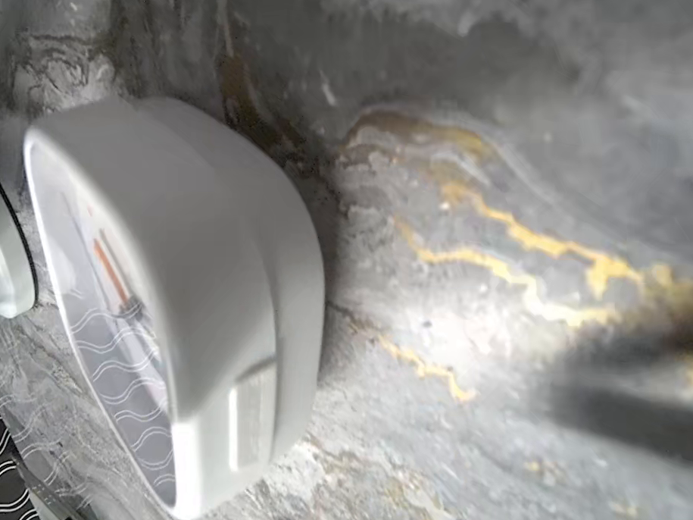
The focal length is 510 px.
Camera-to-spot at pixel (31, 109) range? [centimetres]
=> 19.8
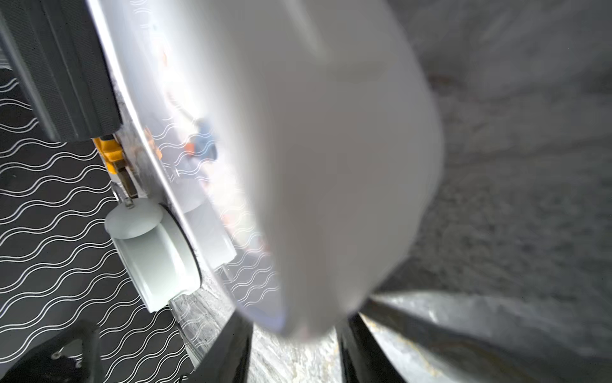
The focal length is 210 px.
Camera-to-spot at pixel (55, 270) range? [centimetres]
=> 49.2
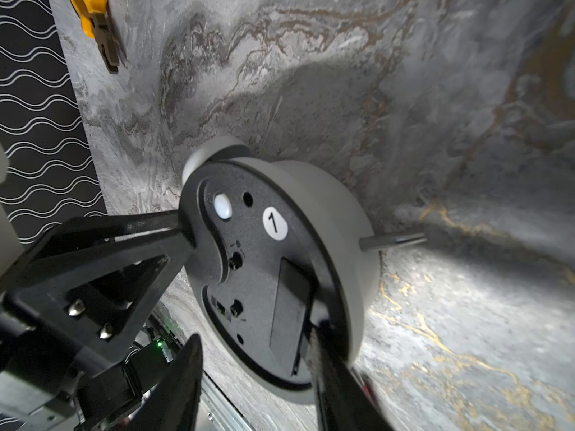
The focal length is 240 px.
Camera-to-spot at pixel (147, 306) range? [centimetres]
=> 13.3
